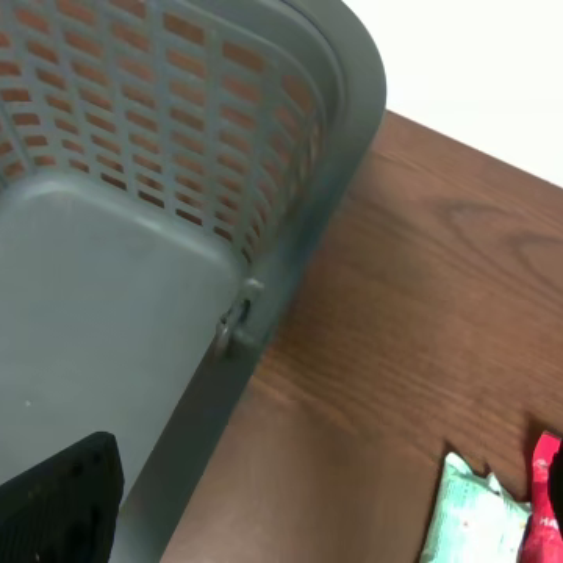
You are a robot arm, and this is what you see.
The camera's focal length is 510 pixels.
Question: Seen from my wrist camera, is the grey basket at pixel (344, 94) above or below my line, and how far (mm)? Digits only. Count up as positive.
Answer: +48

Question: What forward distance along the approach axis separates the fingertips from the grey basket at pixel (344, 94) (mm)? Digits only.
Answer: 168

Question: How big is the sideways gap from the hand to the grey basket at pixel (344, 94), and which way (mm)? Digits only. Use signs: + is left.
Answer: -6

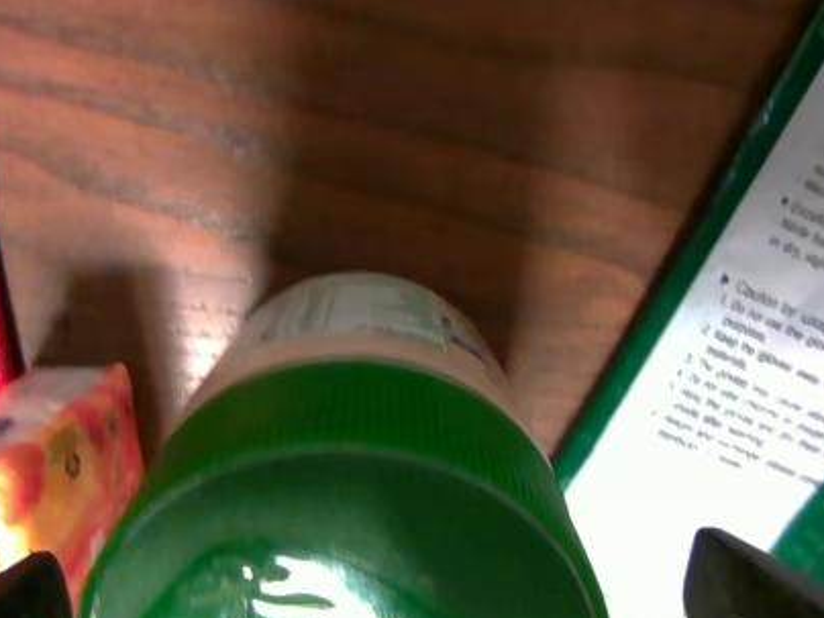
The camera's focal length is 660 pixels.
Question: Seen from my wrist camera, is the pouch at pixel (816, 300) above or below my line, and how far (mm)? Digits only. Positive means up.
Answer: +25

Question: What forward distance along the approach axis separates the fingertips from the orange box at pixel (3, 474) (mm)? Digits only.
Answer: 21

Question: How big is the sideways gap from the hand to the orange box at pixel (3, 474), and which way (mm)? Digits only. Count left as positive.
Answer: +60

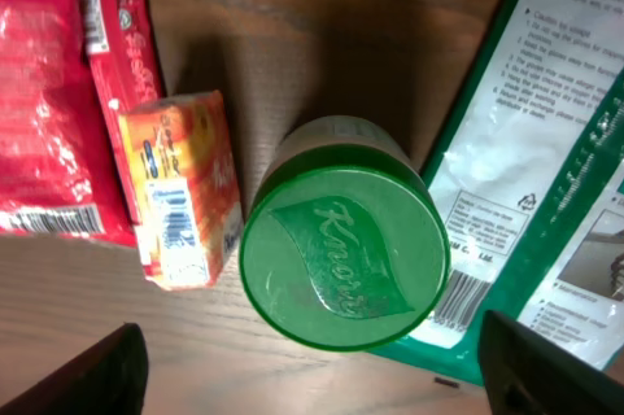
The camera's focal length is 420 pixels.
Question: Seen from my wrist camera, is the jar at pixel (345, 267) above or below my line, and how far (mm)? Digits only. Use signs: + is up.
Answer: +7

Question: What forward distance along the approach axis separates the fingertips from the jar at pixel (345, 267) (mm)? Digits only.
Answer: 25

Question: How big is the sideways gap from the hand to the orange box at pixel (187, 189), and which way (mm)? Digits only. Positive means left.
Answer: +44

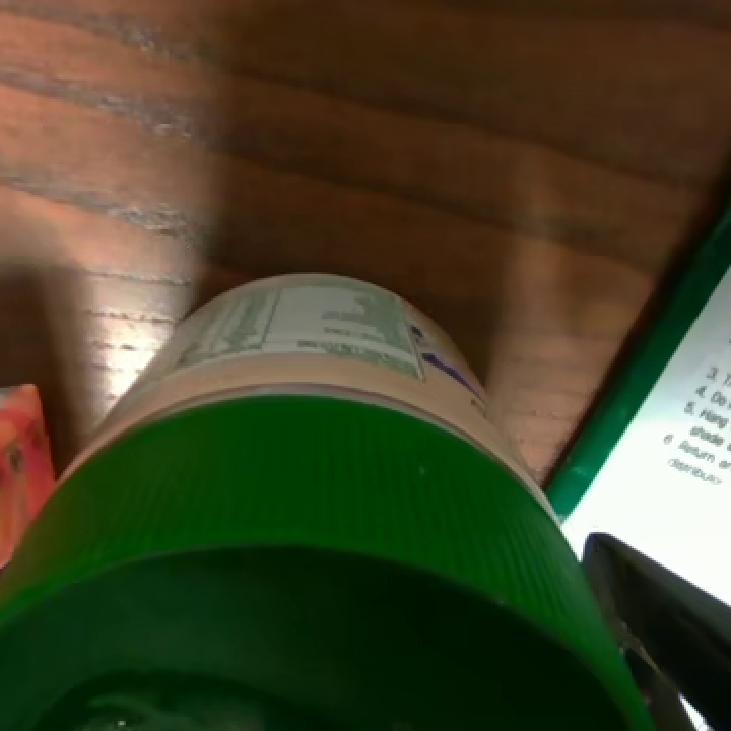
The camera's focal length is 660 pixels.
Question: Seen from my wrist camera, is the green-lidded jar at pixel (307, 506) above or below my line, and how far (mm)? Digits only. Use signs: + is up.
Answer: +39

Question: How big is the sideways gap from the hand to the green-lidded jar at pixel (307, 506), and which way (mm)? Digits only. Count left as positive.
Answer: -1

